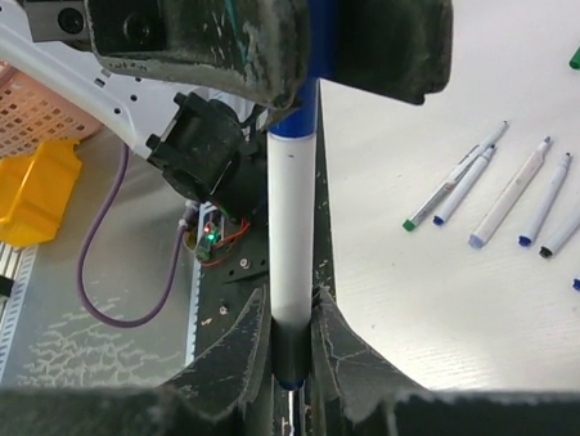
[INFO] the white pen barrel at pixel <290, 211> depth estimate (centimeters): 10.1
[INFO] the spot at <446, 202> range from camera (centimeters): 43.3
[INFO] range to the spot at <489, 221> (centimeters): 40.2
[INFO] 3D dist the white pen barrel at pixel <290, 211> to the spot at <489, 221> (centimeters): 34.1
[INFO] closer one (the spot at <244, 62>, the spot at <327, 313>): spot at <244, 62>
[INFO] depth at the spot at <386, 0> (centimeters): 6.9
[INFO] line length the spot at <386, 0> to the spot at <327, 313> (centimeters): 7.1
